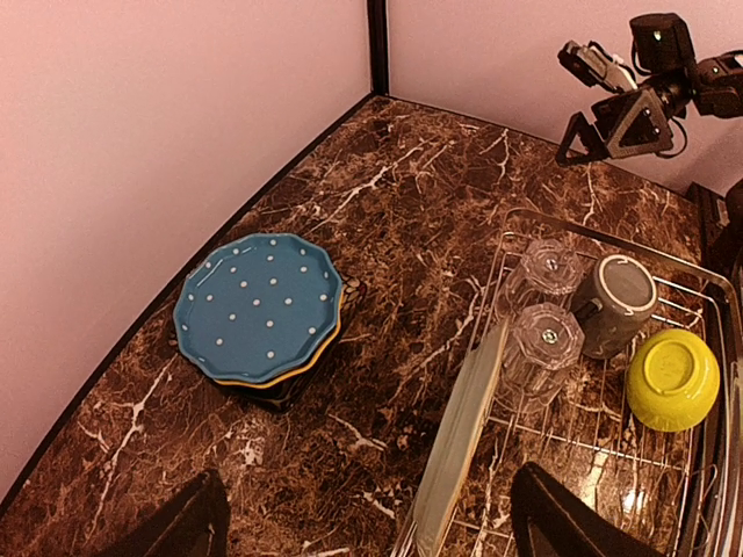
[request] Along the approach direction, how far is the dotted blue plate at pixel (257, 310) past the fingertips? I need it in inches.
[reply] 12.7
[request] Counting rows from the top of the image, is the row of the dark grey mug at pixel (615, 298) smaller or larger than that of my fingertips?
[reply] smaller
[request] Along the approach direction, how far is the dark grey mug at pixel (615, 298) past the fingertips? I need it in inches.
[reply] 9.3
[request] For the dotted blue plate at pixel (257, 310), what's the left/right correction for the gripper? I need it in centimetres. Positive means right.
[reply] -12.2
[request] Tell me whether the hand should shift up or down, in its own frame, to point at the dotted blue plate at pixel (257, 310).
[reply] down
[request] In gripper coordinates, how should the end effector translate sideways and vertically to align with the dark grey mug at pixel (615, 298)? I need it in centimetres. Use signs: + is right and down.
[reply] (+24.4, +6.5)
